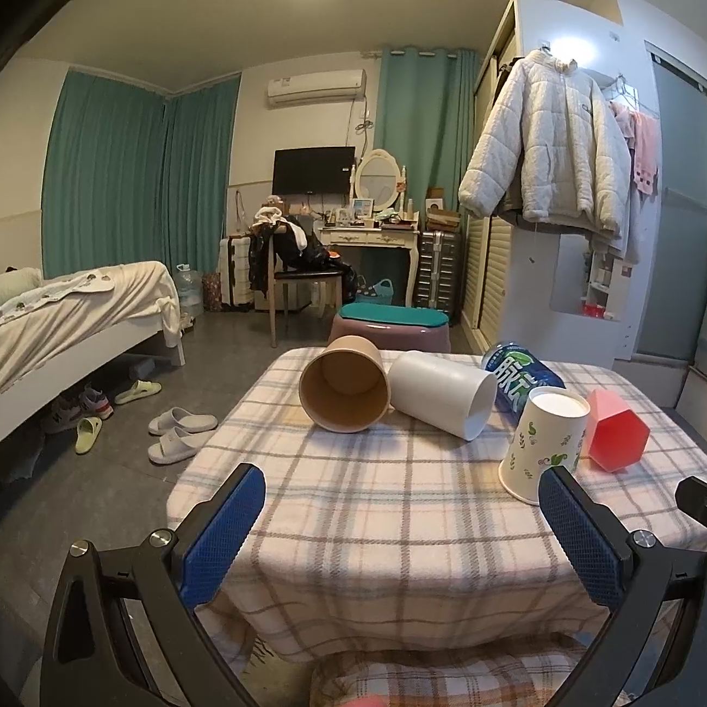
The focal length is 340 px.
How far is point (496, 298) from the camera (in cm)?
154.2
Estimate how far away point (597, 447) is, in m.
0.28
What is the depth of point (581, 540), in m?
0.07
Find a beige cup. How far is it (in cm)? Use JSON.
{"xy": [345, 384], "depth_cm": 38.3}
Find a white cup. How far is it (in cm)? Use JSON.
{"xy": [550, 430], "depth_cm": 23.1}
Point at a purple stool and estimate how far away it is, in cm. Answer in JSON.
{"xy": [390, 327], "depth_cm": 85.9}
